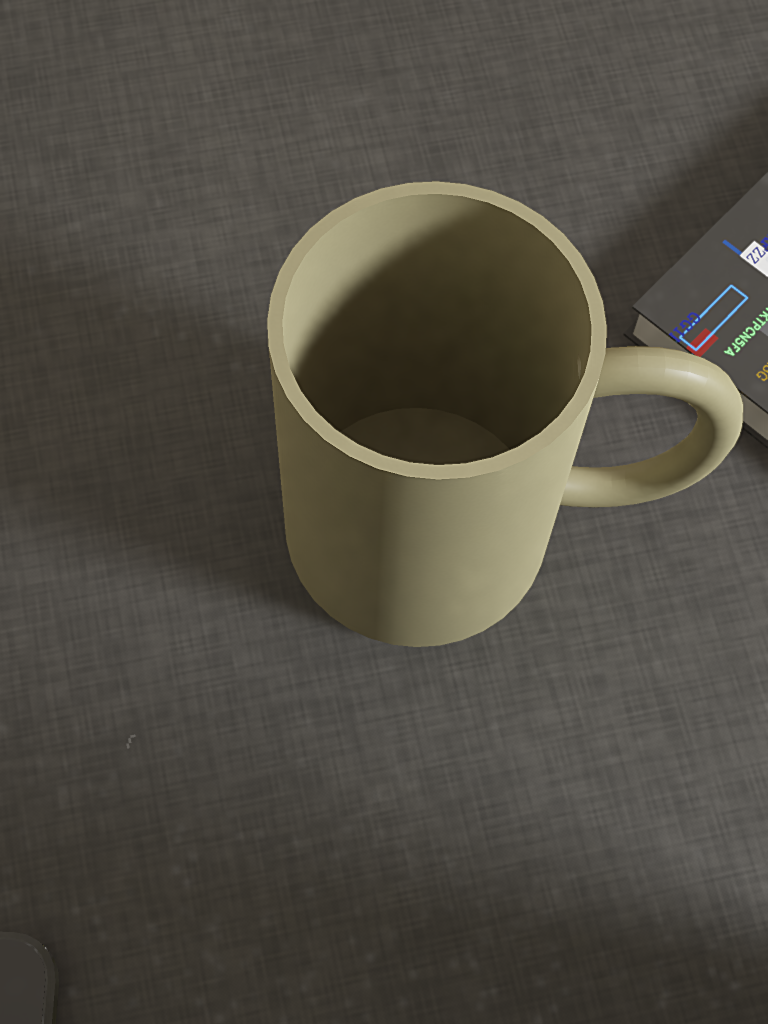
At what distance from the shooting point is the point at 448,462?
41.7cm

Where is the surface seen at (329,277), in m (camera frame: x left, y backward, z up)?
(0.012, -0.345, 0.050)

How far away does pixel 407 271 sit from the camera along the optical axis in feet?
1.179

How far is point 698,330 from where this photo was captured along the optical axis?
1.379 feet

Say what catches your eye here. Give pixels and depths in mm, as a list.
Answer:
- mug (453, 378): 404 mm

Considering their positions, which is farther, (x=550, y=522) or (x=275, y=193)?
(x=275, y=193)

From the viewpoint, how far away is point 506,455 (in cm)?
30.9

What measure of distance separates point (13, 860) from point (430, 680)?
10.8cm

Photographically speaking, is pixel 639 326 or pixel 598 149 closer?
pixel 639 326

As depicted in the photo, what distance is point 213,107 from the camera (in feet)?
1.520

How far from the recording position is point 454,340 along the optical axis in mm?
387

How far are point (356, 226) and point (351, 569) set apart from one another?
78 millimetres

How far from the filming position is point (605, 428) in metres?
0.426

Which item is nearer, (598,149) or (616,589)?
(616,589)

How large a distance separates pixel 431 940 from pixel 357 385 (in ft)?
0.443

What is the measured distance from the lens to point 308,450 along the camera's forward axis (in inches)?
12.69

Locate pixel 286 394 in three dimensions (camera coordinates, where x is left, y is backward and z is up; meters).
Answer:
(0.019, -0.313, 0.023)

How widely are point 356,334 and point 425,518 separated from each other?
0.069m
